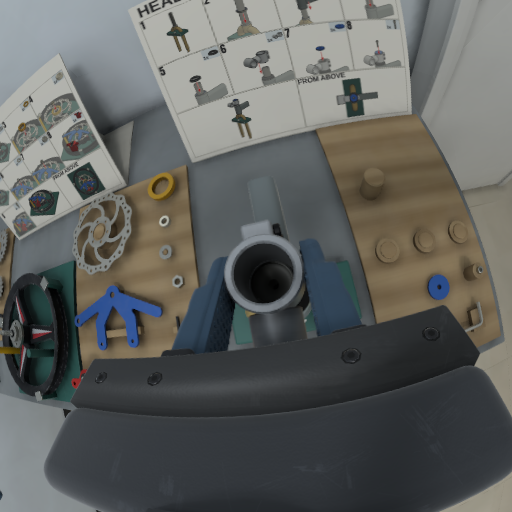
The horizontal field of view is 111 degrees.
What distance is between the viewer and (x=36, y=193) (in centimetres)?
44.8

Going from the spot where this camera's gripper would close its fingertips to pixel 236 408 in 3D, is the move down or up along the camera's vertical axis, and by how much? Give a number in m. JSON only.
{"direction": "down", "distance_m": 0.029}

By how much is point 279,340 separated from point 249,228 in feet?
0.188

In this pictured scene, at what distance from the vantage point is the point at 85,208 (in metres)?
0.480

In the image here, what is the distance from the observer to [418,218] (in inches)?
13.38

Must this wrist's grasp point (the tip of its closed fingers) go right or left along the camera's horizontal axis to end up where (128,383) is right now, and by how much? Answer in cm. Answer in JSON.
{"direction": "left", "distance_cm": 4.2}

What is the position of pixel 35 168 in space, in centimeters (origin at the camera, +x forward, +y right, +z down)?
(40.8, -47.2, -18.7)

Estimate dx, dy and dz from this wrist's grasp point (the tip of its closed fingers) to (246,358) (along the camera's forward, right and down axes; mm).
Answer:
(-90, -9, 22)

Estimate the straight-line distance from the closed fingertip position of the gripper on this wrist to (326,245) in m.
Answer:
0.236

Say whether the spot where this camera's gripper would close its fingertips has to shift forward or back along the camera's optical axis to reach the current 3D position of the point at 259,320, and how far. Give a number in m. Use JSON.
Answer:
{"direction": "back", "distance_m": 0.026}

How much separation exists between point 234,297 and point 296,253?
3.6 centimetres

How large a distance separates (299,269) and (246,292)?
0.123ft

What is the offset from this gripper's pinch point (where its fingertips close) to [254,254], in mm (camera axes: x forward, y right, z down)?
(-9, -7, -5)

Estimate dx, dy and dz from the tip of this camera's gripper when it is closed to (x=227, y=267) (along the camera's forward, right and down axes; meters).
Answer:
(-0.024, -0.021, 0.002)

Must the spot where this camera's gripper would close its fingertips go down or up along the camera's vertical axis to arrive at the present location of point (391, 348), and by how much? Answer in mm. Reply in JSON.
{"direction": "down", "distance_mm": 17}

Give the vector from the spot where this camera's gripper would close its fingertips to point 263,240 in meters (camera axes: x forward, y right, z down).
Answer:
(-0.024, -0.003, -0.012)

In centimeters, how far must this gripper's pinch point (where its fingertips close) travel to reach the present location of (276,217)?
9.6

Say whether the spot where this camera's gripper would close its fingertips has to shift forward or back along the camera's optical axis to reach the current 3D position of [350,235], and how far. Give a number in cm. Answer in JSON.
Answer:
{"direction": "forward", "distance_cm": 21.2}

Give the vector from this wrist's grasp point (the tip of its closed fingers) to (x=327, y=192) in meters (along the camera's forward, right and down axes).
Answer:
(0.235, 0.103, -0.101)

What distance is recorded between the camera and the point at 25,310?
0.426 metres
